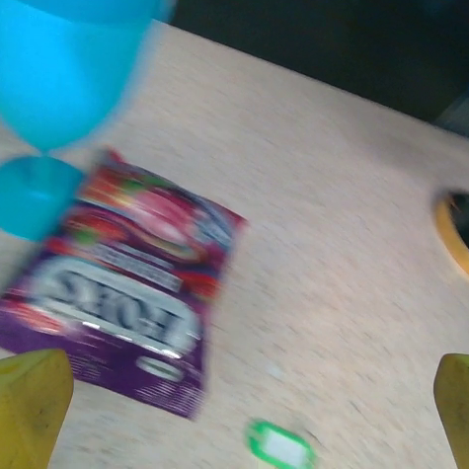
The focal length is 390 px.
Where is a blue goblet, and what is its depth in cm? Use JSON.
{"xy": [50, 84], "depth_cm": 15.8}
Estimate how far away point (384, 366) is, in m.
0.33
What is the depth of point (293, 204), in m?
0.40
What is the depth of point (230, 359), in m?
0.27
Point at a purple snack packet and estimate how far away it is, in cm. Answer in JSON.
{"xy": [127, 282], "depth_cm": 23.7}
